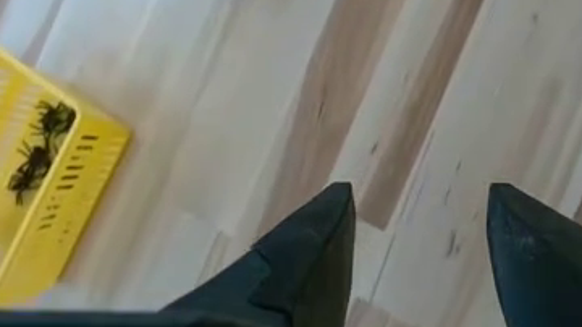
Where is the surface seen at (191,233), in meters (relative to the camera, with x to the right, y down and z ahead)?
(-0.062, 0.045, 0.359)

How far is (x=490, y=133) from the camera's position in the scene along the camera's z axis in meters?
0.270

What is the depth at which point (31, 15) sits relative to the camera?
17.65 inches

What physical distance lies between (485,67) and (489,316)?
0.133 metres

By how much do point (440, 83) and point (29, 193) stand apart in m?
0.313

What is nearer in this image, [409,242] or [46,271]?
[409,242]

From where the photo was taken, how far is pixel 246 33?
35.0 centimetres

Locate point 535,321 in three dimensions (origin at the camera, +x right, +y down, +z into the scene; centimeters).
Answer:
(3.8, 2.5, 7.8)

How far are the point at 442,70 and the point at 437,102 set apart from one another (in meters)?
0.019

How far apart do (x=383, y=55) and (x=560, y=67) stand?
10.0cm

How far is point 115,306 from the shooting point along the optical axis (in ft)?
1.258

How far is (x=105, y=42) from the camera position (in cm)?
40.8

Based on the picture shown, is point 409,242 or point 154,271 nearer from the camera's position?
point 409,242

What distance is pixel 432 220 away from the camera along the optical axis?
0.283 metres

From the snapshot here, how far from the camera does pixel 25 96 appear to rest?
415mm

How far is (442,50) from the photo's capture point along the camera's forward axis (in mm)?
286

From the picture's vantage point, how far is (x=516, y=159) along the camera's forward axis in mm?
263

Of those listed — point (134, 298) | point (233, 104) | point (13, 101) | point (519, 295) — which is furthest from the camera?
point (13, 101)

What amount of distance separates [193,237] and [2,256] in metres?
0.158

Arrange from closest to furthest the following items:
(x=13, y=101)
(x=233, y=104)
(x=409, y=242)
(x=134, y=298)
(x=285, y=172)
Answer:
(x=409, y=242)
(x=285, y=172)
(x=233, y=104)
(x=134, y=298)
(x=13, y=101)

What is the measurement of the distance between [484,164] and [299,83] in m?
0.124

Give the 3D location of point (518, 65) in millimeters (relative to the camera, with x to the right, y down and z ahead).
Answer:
(123, -53, 265)

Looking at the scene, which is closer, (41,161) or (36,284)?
(36,284)
